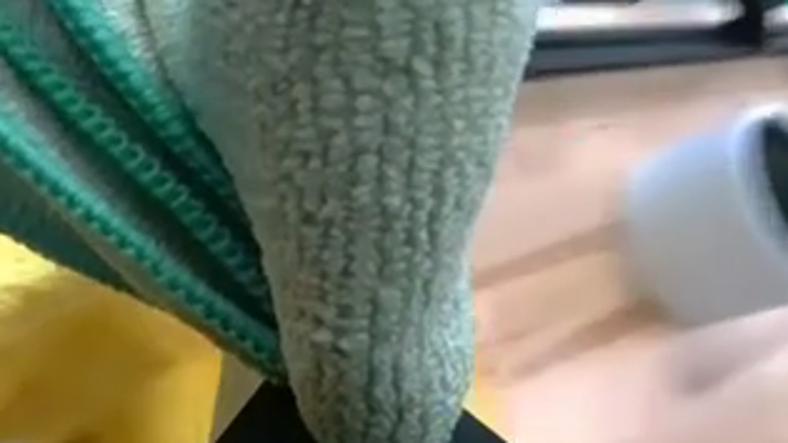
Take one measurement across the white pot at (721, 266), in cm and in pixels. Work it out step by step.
Actual size ≈ 9.3 cm
Opposite edges: (694, 135), (769, 308)
Size in the image = √((769 − 694)² + (308 − 135)²) = 189 px
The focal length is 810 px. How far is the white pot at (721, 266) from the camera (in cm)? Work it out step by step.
Depth = focal length × actual size / size in the image = 810 × 9.3 / 189 = 39.9 cm
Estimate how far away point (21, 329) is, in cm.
19.4
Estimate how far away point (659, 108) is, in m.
0.495
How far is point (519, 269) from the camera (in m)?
0.387
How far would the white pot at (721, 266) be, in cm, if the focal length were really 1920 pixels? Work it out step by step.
Depth = focal length × actual size / size in the image = 1920 × 9.3 / 189 = 94.5 cm
